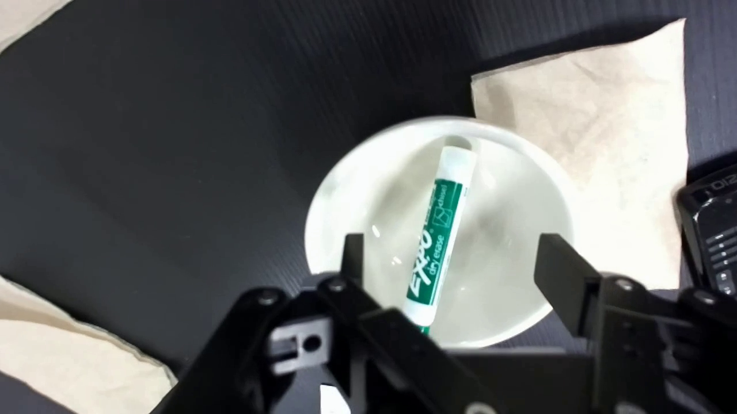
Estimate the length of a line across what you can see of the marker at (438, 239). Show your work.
True span ≈ 1.5 cm
Edge pixels: (421, 235), (454, 243)
Span in the image = √((454 − 421)² + (243 − 235)²) = 34 px
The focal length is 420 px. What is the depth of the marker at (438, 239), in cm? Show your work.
Depth = focal length × true span / span in the image = 420 × 1.5 / 34 = 18.5 cm
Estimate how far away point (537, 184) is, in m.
0.203
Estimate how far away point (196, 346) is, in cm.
32.9
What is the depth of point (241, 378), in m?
0.086
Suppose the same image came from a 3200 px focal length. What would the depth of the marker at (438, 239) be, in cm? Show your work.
Depth = focal length × true span / span in the image = 3200 × 1.5 / 34 = 141.2 cm
